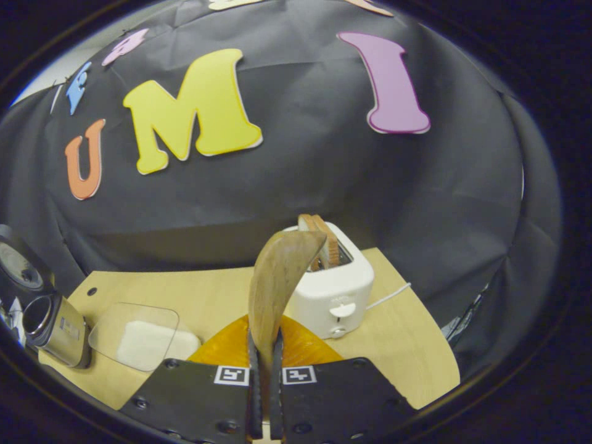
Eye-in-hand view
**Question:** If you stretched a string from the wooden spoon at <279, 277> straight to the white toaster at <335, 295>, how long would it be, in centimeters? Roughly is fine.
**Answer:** 18 centimeters.

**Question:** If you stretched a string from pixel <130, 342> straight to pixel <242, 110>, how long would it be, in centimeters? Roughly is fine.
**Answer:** 60 centimeters.

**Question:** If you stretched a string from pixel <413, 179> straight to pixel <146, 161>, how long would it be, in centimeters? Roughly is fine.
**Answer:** 66 centimeters.

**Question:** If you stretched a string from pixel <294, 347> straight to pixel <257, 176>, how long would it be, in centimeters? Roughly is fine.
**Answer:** 38 centimeters.

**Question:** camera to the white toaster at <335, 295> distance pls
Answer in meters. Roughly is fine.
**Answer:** 0.24 meters.

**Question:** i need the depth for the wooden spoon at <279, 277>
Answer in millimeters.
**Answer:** 90 millimeters.

